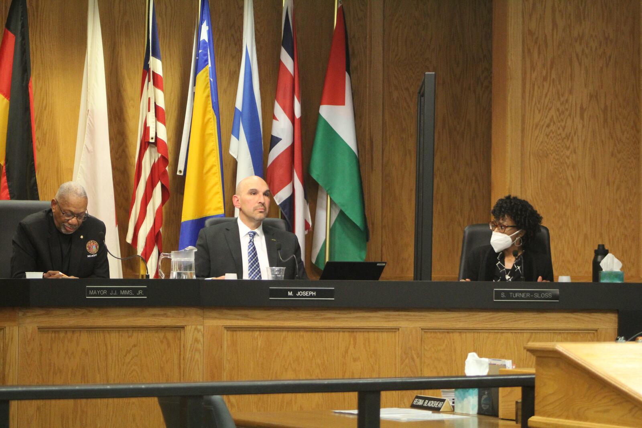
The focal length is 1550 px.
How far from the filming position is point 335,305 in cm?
644

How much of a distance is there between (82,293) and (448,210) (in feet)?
18.1

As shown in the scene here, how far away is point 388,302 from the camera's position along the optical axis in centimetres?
648

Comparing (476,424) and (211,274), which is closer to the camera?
(476,424)

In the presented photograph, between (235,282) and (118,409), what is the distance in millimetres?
1797

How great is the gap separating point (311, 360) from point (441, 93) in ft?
17.1

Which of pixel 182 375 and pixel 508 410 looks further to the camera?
pixel 182 375

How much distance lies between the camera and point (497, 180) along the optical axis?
34.9 feet

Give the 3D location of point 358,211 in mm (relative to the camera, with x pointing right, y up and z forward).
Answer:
(258, 17, 10649)

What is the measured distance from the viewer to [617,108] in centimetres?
1056

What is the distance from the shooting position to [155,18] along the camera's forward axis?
10190 millimetres

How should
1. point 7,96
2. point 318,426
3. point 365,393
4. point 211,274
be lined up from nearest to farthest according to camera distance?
point 365,393 < point 318,426 < point 211,274 < point 7,96

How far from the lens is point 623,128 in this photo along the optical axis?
34.7 ft

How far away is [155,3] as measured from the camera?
10.7m

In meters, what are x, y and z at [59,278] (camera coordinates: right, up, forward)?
(-1.04, -0.26, 6.20)

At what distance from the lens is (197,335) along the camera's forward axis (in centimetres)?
629

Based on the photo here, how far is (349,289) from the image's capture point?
6469mm

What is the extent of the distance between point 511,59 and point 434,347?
13.9 ft

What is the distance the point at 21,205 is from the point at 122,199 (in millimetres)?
2373

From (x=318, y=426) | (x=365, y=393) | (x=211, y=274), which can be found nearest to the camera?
(x=365, y=393)

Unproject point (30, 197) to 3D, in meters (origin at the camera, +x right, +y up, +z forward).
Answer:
(-1.82, 0.10, 9.69)

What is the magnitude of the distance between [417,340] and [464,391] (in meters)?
2.13

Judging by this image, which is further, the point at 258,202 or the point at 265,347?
the point at 258,202
